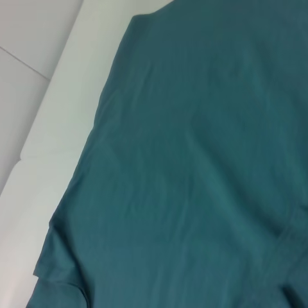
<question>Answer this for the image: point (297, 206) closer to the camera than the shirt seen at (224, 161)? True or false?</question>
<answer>true</answer>
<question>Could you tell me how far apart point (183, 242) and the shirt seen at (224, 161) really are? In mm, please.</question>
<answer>99 mm</answer>
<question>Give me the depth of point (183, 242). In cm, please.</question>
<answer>41.8 cm</answer>
